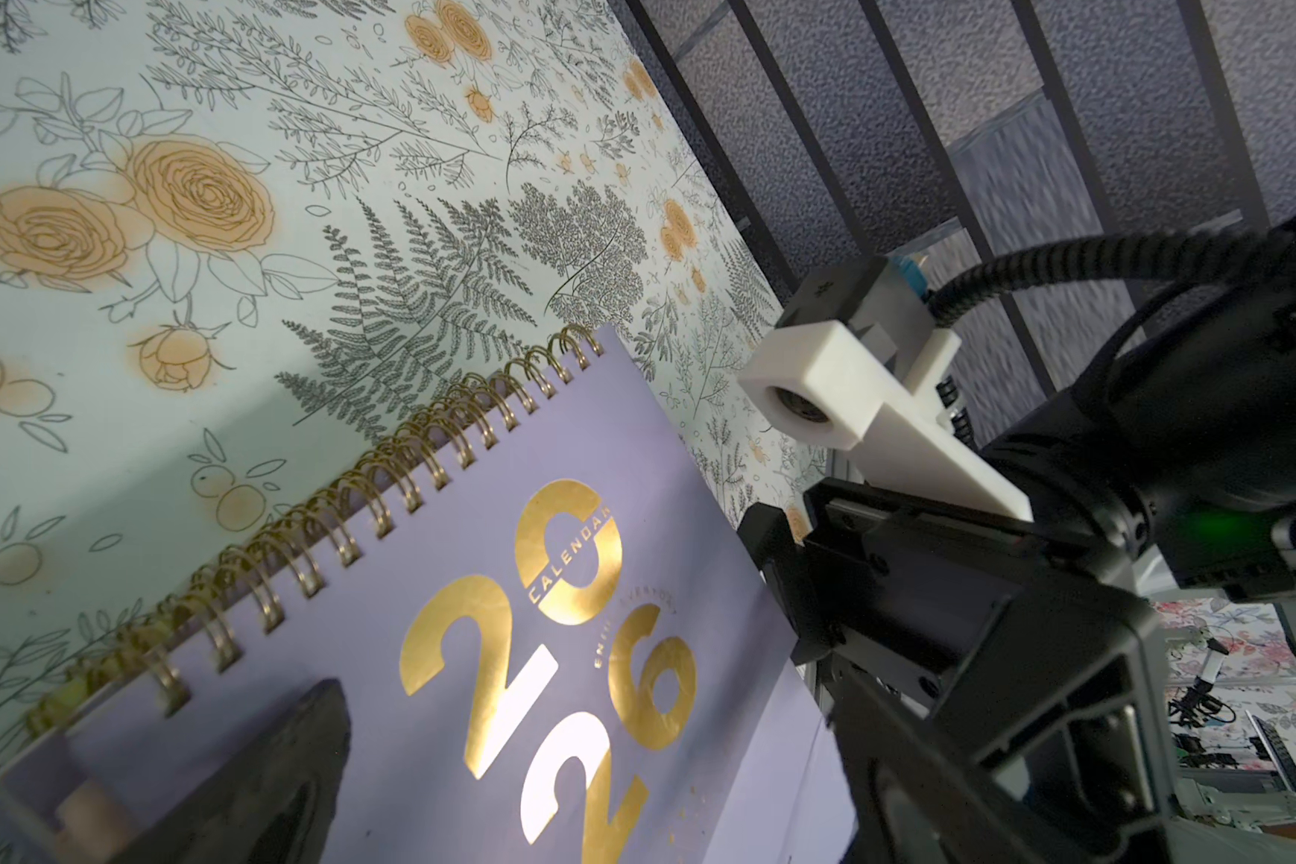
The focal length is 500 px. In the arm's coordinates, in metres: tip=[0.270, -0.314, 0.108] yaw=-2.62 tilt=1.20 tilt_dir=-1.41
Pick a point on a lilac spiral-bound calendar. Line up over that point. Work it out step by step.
Lilac spiral-bound calendar: at (553, 642)
Where the gripper would land: (460, 715)
Gap right in the picture ≈ 0.023 m
Gap up in the picture ≈ 0.018 m
Picture right, in the arm's axes = (cos(yaw), sin(yaw)) = (cos(-2.62), sin(-2.62)) = (-0.867, -0.498)
Picture up, in the arm's axes = (-sin(yaw), cos(yaw)) = (0.498, -0.867)
Move = gap right × picture right + gap up × picture up = 0.023 × (-0.867, -0.498) + 0.018 × (0.498, -0.867) = (-0.011, -0.027) m
Goal = tip + move = (0.270, -0.314) + (-0.011, -0.027) = (0.259, -0.341) m
Length of the move = √((-0.011)² + (-0.027)²) = 0.029 m
Lined up before moving (within 0.02 m)? 0.029 ≥ 0.02, so no
